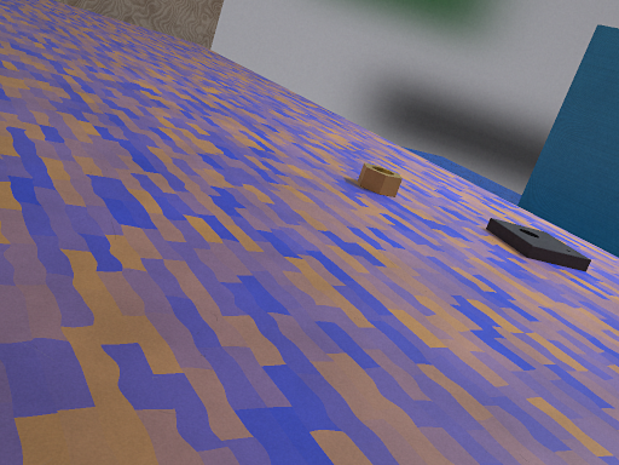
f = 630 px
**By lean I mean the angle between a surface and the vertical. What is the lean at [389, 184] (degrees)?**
1

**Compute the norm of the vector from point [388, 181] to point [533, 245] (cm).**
12.5

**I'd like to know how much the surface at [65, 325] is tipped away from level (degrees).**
0

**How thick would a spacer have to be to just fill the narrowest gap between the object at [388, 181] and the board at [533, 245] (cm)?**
8.1

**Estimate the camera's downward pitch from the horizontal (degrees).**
16

